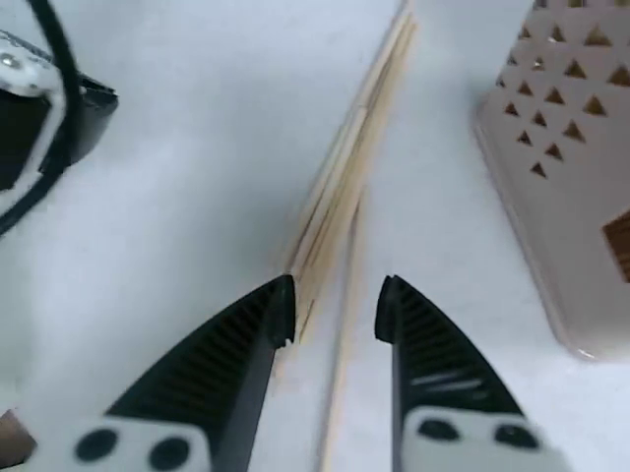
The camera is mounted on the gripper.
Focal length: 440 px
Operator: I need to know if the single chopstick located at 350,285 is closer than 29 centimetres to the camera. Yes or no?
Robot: yes
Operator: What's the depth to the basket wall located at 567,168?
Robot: Estimated at 17.2 centimetres.
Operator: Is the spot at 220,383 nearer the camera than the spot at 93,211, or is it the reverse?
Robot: It looks like the spot at 220,383 is nearer.
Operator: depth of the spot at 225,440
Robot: It's 7.9 centimetres away.
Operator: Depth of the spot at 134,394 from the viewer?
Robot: That's 8.6 centimetres.
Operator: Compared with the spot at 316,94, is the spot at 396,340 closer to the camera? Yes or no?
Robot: yes
